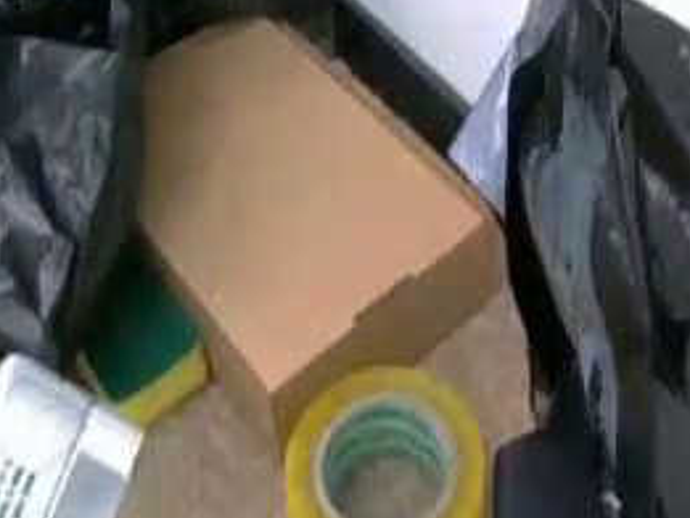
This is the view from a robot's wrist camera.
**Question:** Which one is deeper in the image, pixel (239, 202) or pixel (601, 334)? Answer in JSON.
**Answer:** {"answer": "pixel (239, 202)"}

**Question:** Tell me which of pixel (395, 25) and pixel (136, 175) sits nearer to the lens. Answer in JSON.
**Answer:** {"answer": "pixel (136, 175)"}

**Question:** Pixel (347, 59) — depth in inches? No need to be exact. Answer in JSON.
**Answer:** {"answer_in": 32}

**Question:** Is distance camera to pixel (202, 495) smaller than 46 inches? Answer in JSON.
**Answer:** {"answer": true}

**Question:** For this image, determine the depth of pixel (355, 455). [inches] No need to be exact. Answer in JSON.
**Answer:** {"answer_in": 22}

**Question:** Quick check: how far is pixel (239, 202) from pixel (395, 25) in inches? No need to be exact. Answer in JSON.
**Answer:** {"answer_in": 9}

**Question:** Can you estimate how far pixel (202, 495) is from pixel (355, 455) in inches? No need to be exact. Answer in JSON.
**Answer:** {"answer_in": 4}

